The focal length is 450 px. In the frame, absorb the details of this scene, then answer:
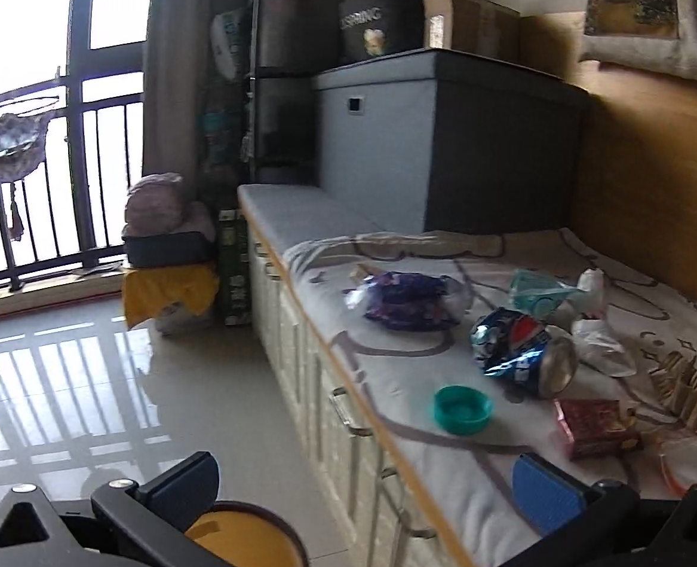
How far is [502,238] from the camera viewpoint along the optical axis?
2.622 feet

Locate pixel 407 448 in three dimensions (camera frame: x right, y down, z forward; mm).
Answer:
(47, 130, 335)

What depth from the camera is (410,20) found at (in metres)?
0.957

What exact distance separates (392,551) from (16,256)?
7.023 ft

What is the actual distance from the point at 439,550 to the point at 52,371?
4.935 ft

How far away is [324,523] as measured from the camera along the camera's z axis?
83.1 cm

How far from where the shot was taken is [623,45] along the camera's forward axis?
1.885 feet

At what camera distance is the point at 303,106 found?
132.5cm

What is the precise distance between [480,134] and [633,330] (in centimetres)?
41.4

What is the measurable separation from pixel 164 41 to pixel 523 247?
1.615 m

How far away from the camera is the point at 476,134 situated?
72.6 cm

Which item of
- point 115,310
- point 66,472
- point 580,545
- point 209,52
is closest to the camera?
point 580,545

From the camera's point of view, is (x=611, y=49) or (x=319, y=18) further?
(x=319, y=18)

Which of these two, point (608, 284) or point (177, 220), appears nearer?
point (608, 284)

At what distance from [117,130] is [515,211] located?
1727 millimetres

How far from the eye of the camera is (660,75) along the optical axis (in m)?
0.595

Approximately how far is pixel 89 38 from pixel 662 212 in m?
2.151

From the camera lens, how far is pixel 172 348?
58.48 inches

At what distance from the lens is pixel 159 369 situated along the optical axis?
4.465ft

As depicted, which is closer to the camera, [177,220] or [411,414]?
[411,414]

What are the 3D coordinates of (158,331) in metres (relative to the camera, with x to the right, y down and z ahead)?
(-0.704, 0.158, 1.541)

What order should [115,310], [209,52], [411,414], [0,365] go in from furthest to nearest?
[115,310], [209,52], [0,365], [411,414]

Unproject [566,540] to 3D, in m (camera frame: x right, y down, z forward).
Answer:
(0.040, 0.045, 0.063)
